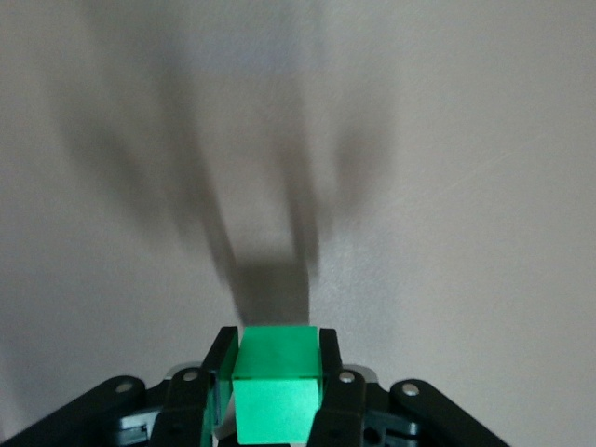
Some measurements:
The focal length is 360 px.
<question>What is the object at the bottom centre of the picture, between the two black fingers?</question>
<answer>A green cube</answer>
<question>depth of the green cube at pixel (x=277, y=392)
(Unit: centimetres)</question>
<answer>approx. 13.4cm</answer>
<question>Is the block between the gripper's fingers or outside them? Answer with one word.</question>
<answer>Between</answer>
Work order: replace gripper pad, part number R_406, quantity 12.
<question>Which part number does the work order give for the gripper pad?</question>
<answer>R_406</answer>
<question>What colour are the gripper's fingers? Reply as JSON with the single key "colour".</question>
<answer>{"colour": "black"}</answer>
<question>Is distance camera to the surface at (x=360, y=413) smaller than 18cm?</question>
<answer>yes</answer>
<question>What's the length of the vector from the green cube at pixel (x=277, y=392) to the surface at (x=63, y=117)? (Unit: centimetres)</question>
<answer>approx. 14.0cm</answer>
